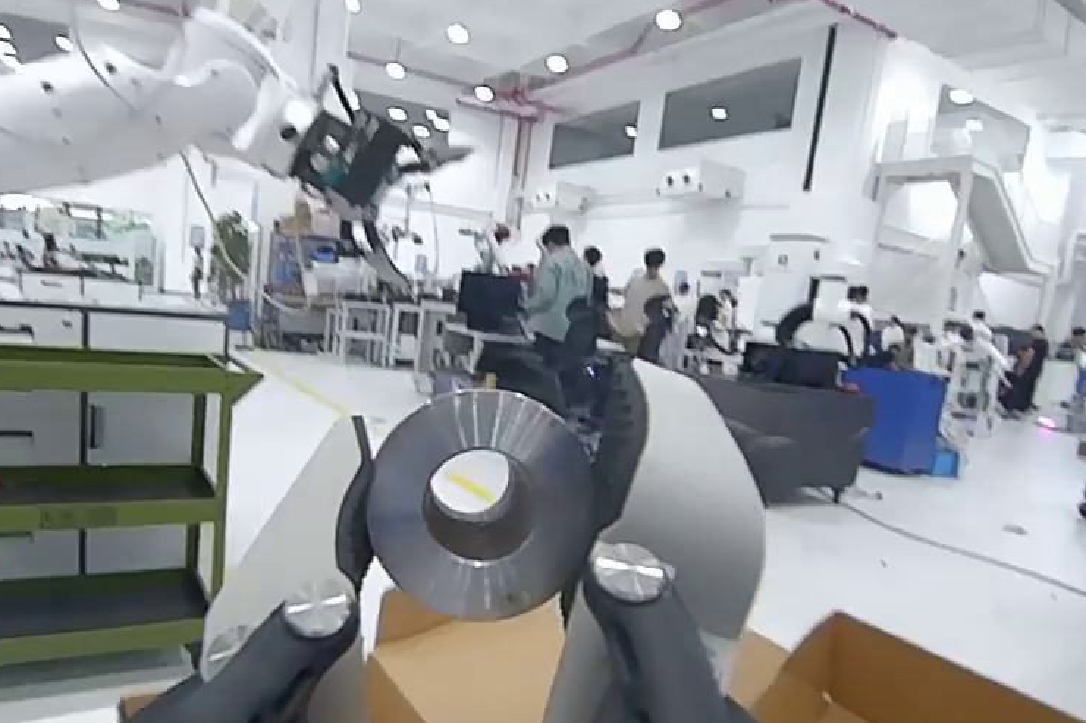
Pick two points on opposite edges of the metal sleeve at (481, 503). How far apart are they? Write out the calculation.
True size ≈ 3.8 cm
Endpoints: (455, 394), (509, 618)
Size in pixels = √((509 - 455)² + (618 - 394)²) = 230 px
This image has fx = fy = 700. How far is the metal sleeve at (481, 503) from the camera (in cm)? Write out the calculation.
Distance from the camera = focal length × true size / size in pixels = 700 × 3.8 / 230 = 11.6 cm
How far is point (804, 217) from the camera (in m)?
6.076
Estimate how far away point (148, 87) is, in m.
0.529
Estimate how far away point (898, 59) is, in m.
5.585
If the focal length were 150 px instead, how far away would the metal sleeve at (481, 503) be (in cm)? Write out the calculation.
Distance from the camera = focal length × true size / size in pixels = 150 × 3.8 / 230 = 2.5 cm
